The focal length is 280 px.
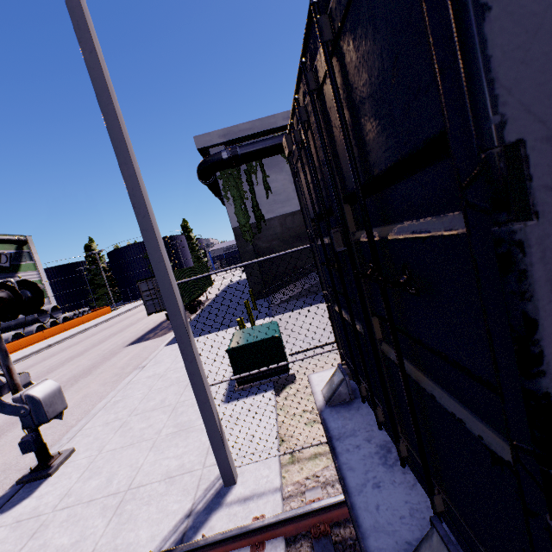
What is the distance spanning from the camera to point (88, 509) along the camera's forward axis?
167 inches

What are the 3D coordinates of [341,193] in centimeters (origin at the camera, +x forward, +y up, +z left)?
(165, 49, -39)

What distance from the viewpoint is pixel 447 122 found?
67cm

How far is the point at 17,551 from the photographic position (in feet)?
12.6

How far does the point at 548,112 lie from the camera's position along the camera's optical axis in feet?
1.72

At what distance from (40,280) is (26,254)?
4390mm

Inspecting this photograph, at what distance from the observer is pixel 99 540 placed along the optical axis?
365cm

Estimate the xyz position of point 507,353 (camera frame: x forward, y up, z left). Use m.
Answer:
(0.69, -0.19, -0.58)

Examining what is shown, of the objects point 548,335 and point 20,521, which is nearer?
point 548,335

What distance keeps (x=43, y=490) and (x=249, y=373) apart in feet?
15.1

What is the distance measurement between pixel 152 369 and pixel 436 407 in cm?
1065

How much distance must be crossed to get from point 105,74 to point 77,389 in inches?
470

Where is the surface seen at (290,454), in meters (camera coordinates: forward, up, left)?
(4.41, -2.85, -0.23)

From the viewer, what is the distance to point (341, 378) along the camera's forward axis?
2.69 metres

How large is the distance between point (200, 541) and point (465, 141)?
4307 mm

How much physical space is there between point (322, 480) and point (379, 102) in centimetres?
438

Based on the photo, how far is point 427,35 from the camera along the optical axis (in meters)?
0.66

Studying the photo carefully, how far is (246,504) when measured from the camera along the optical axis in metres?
3.58

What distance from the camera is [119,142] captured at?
342cm

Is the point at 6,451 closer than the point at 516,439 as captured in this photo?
No

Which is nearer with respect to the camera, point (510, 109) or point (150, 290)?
point (510, 109)

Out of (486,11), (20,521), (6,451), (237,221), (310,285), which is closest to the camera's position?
(486,11)

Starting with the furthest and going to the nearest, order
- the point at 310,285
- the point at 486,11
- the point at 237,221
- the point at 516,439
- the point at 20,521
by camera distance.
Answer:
the point at 237,221 > the point at 310,285 > the point at 20,521 > the point at 516,439 > the point at 486,11
